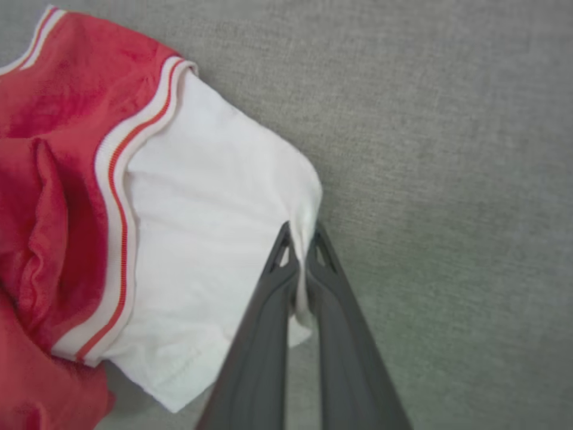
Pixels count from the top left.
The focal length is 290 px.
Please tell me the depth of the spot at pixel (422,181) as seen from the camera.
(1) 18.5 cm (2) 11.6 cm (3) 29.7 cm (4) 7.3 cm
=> 2
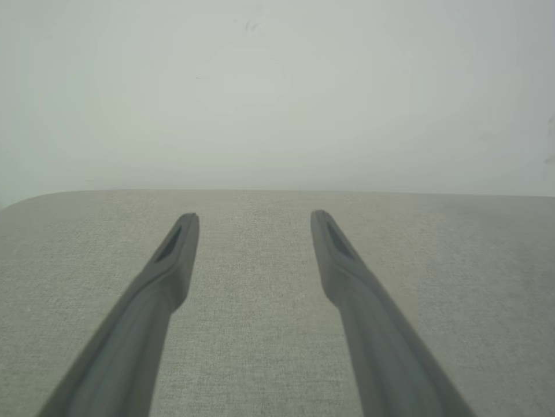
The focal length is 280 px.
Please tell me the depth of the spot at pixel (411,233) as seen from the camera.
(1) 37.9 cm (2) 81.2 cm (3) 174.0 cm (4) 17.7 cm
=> 1
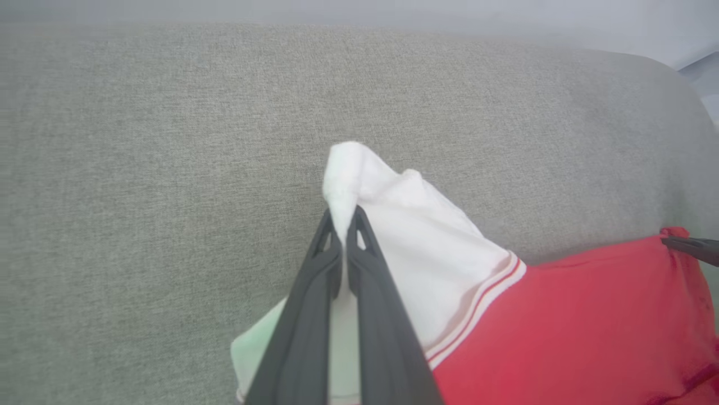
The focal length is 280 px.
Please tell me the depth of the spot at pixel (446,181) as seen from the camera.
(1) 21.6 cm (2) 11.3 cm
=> 1
